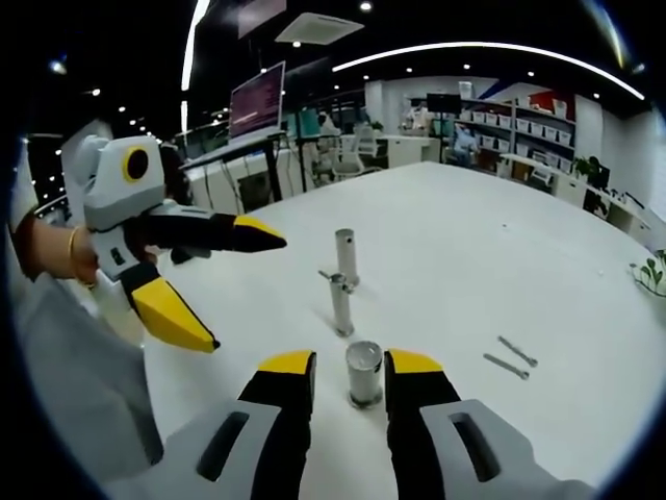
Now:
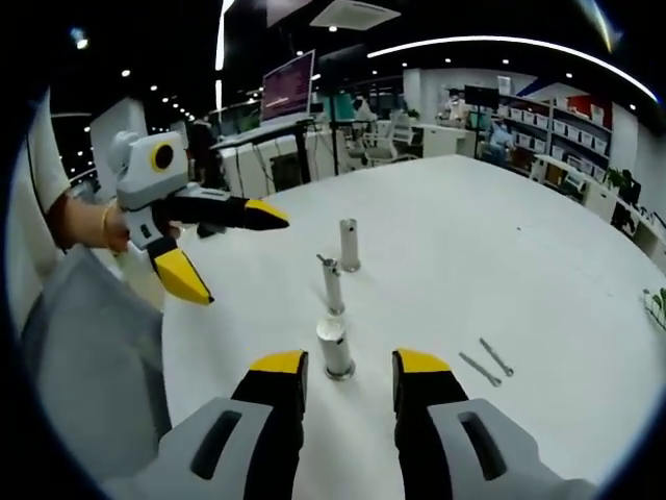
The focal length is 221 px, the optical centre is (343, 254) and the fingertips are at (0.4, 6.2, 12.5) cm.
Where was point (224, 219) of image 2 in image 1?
[208, 241]
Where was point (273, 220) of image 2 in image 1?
[267, 239]
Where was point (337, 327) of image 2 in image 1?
[371, 355]
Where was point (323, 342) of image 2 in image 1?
[353, 370]
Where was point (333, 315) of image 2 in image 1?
[342, 337]
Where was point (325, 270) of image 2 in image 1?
[332, 287]
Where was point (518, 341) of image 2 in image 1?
[533, 332]
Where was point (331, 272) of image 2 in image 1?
[341, 289]
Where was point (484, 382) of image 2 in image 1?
[512, 378]
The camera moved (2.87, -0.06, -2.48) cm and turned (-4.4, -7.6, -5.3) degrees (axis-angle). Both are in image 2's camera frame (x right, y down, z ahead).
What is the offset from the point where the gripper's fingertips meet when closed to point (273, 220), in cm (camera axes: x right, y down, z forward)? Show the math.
Match in image 1: (267, 239)
Lens distortion: small
Without the rotation = (267, 239) rotated by (4.4, 7.6, 5.3) degrees = (300, 217)
Parallax in x = 300 - 273 = 27 px
Pixels from centre = 300 - 343 = -43 px
Depth = (focal length · move right - pixels from centre · move ahead) / parallax = (221 · 2.87 - (-43) · (-2.48)) / 27 = (634.27 - 106.64) / 27 = 527.63 / 27 = 19.5 cm
Right of the camera ≈ -6.5 cm
Down from the camera ≈ -3.2 cm
From the fingertips = (right, down, depth) - fingertips = (-6.5, -3.2, 19.5) - (0.4, 6.2, 12.5) = (-6.9, -9.4, 7.0) cm
Is that point where the fingertips would close? no
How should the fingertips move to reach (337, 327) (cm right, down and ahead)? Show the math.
Match in image 1: (371, 355)
Lens distortion: small
Without the rotation = (371, 355) rotated by (4.4, 7.6, 5.3) degrees = (391, 341)
Parallax in x = 391 - 337 = 54 px
Pixels from centre = 391 - 343 = 48 px
Depth = (focal length · move right - pixels from centre · move ahead) / parallax = (221 · 2.87 - 48 · (-2.48)) / 54 = (634.27 - (-119.04)) / 54 = 753.31 / 54 = 14.0 cm
Right of the camera ≈ -0.4 cm
Down from the camera ≈ 4.8 cm
From the fingertips = (right, down, depth) - fingertips = (-0.4, 4.8, 14.0) - (0.4, 6.2, 12.5) = (-0.8, -1.4, 1.5) cm
Is that point where the fingertips would close? maybe
